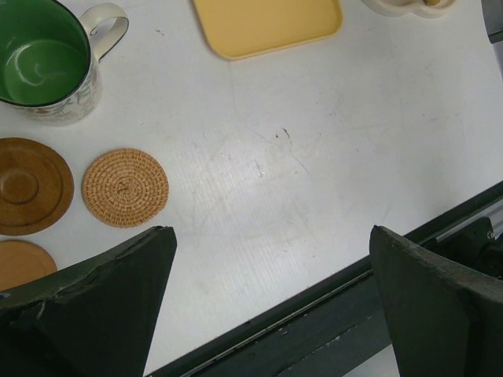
Input: how far is the green-lined patterned mug at (29,58) away from the gripper tips
Output: approx. 0.395 m
